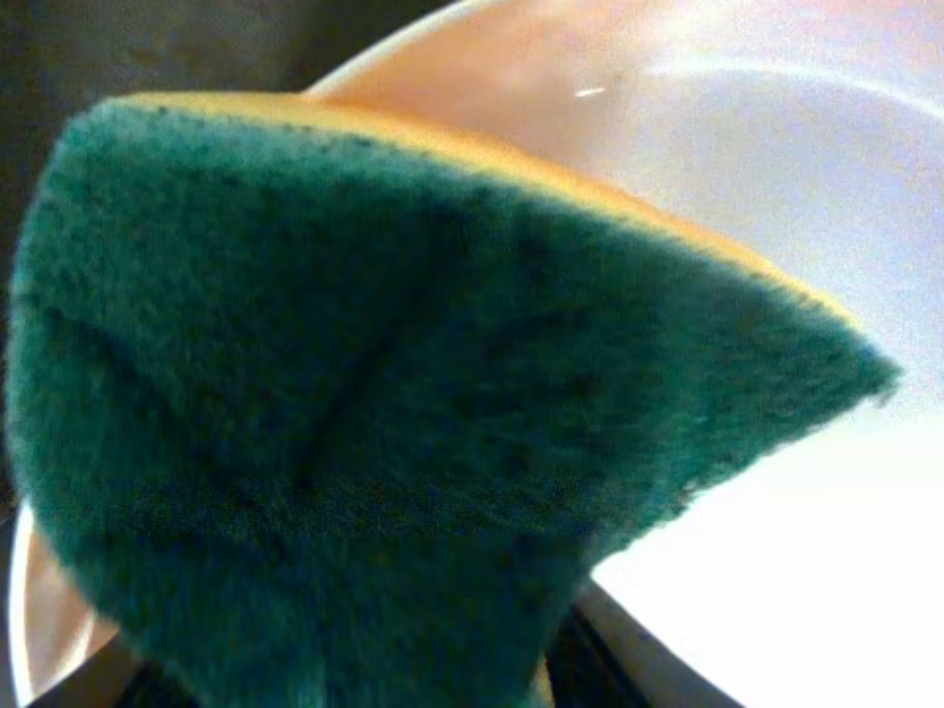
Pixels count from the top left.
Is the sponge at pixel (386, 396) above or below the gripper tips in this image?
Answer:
The sponge at pixel (386, 396) appears above the gripper tips in the image.
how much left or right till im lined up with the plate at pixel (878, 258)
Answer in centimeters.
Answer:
Around 7.7 cm right.
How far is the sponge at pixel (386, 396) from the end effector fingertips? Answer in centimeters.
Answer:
It's 3.6 cm.
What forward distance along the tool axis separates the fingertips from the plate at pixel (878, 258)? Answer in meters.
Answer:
0.024 m more.
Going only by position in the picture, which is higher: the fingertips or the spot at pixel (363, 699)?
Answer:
In the picture, the fingertips appear higher than the spot at pixel (363, 699).
